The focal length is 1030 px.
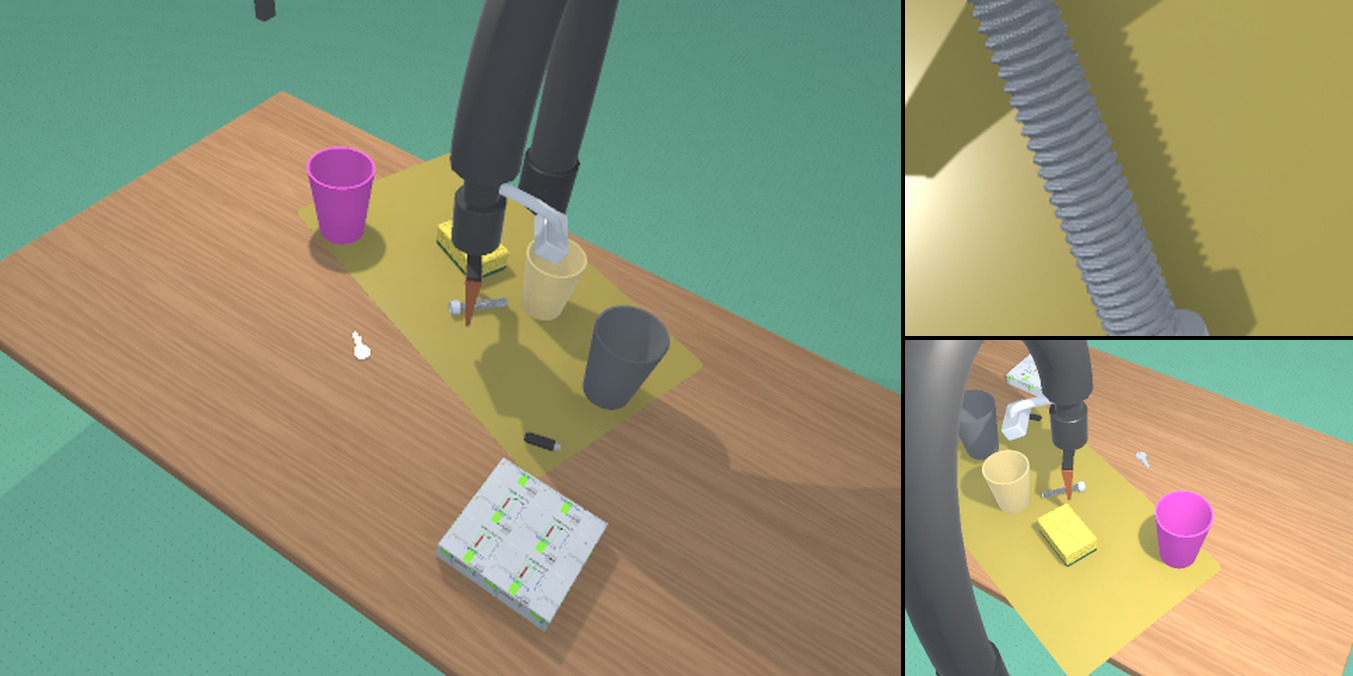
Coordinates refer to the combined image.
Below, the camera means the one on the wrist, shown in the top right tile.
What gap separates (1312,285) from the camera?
16.6 centimetres

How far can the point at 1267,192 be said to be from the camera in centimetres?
16.0

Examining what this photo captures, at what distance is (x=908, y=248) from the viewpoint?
6.64 inches

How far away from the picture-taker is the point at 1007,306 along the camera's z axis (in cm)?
17.1

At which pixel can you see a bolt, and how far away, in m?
(1087, 186), 0.147 m

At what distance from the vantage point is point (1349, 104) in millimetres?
154

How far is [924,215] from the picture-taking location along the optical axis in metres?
0.166

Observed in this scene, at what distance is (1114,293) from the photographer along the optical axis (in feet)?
0.500

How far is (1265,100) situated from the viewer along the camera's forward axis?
0.508 ft
